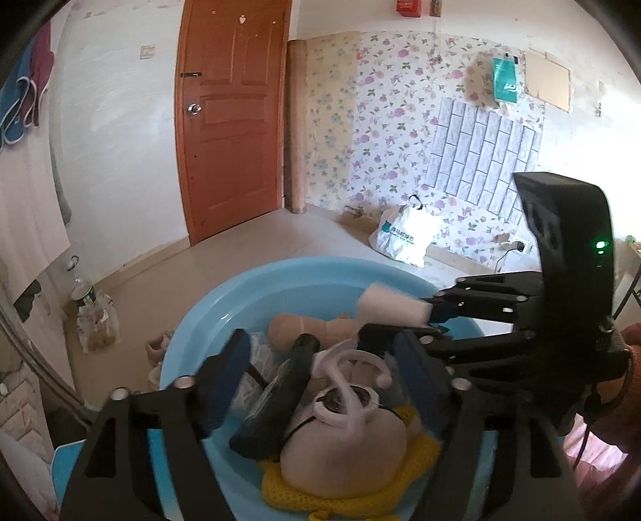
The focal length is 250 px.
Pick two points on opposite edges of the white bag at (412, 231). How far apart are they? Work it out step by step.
Real size: about 33.8 cm
Opposite edges: (381, 215), (431, 241)
Size in the image = sqrt((431 - 381)^2 + (241 - 215)^2) = 56 px
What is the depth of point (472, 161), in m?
1.123
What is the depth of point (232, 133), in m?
1.367
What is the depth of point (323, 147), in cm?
166.9
